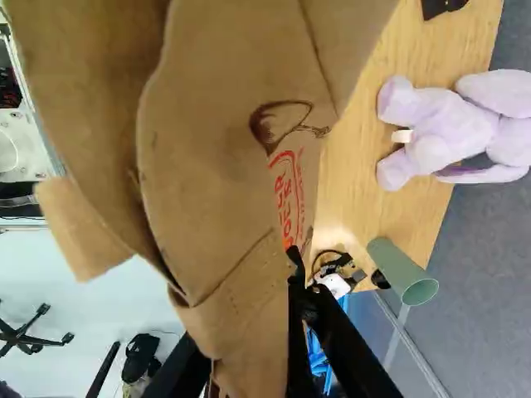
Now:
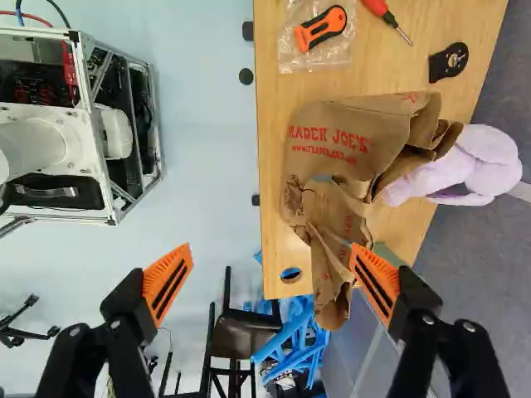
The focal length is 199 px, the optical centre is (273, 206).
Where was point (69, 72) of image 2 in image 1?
[13, 71]
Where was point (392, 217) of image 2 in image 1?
[395, 205]
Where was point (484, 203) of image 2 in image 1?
[516, 177]
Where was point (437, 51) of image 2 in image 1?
out of view
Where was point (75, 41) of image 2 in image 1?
[8, 36]
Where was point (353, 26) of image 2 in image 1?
out of view
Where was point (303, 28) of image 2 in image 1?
out of view
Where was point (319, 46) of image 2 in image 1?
out of view
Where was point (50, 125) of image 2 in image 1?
out of view
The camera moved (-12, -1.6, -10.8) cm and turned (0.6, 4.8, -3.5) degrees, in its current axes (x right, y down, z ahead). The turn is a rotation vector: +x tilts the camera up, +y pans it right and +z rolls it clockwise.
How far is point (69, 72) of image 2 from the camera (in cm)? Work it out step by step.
In image 1: (13, 71)
Lens distortion: too large to triangulate
Depth ~ 50.5 cm
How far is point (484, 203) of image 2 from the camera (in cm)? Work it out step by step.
In image 1: (516, 177)
Lens distortion: too large to triangulate
Depth ~ 50.8 cm
